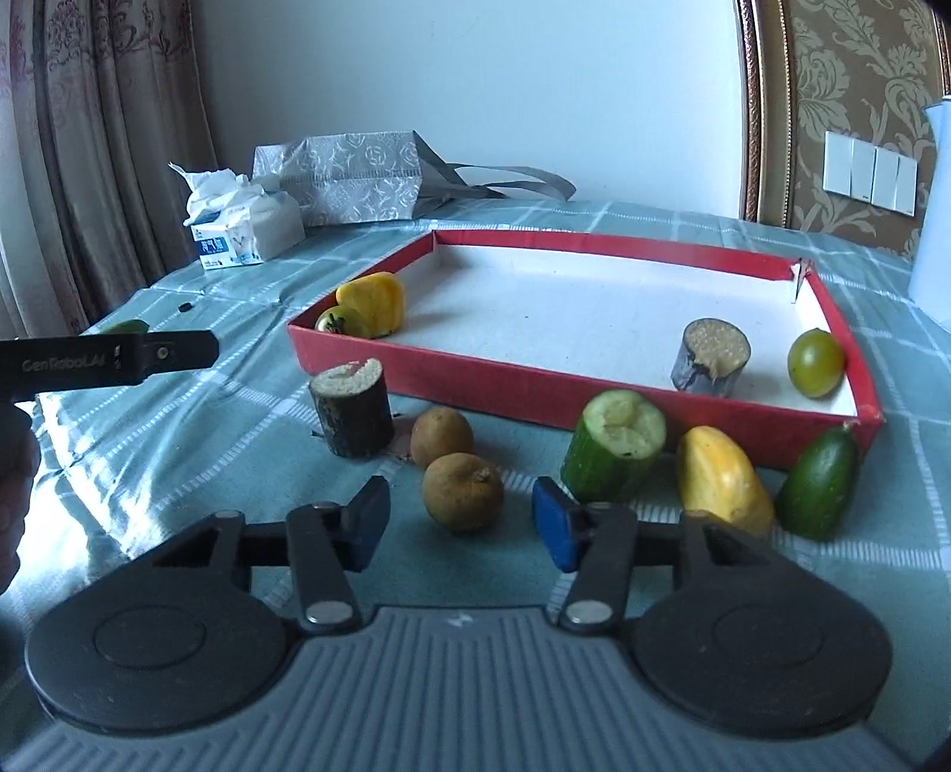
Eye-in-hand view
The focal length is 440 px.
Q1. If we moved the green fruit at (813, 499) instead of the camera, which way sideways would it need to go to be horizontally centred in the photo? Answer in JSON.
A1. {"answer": "left"}

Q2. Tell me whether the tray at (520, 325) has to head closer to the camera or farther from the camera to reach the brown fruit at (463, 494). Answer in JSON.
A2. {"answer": "closer"}

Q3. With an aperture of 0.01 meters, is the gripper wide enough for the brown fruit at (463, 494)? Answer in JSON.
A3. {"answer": false}

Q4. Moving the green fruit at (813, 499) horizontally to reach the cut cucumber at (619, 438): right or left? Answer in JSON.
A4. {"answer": "left"}

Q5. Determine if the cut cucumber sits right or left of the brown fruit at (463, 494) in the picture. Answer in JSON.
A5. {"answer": "right"}

